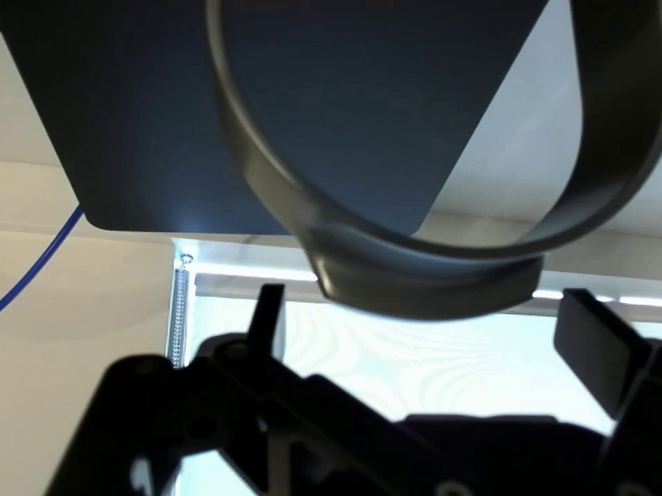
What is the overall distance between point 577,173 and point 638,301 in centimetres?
107.9

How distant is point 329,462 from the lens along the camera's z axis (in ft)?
0.267

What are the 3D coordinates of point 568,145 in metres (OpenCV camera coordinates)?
(0.355, -0.153, 0.761)

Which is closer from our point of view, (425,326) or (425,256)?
(425,256)

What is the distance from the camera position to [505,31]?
0.655ft

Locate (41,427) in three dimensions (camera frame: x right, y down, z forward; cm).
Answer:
(-32.8, 20.4, 56.9)

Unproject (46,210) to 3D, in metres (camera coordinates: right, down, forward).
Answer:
(-0.388, -0.051, 0.687)

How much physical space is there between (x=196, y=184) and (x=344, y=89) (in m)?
0.098

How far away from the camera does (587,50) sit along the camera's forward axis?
0.523ft

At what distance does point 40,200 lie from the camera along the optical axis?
2.264 feet

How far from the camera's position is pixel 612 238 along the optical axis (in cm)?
102.5

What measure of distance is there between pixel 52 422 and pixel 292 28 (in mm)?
564

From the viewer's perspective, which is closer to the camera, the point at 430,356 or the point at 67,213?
the point at 67,213

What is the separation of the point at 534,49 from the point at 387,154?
0.438 meters

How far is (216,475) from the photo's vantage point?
25.88 inches

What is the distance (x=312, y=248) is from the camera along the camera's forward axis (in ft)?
0.428

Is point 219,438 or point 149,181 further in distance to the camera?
point 149,181

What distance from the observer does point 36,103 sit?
8.38 inches

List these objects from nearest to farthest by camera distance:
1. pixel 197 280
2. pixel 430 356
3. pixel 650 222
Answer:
1. pixel 197 280
2. pixel 430 356
3. pixel 650 222

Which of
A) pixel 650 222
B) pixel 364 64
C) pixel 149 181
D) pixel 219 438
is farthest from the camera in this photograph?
pixel 650 222

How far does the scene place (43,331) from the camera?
616mm

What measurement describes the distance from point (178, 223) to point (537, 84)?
1.748 ft

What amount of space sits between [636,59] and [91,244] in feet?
2.246
